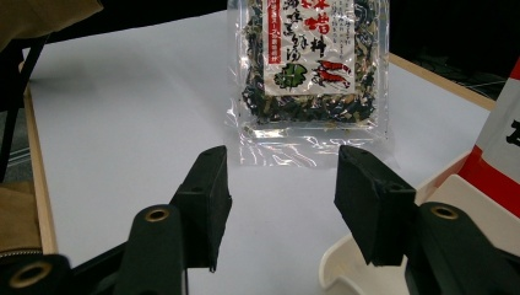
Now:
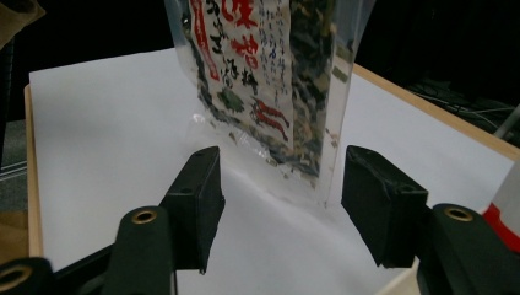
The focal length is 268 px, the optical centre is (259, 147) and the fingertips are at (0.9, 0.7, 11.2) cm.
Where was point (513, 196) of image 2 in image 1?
[491, 136]
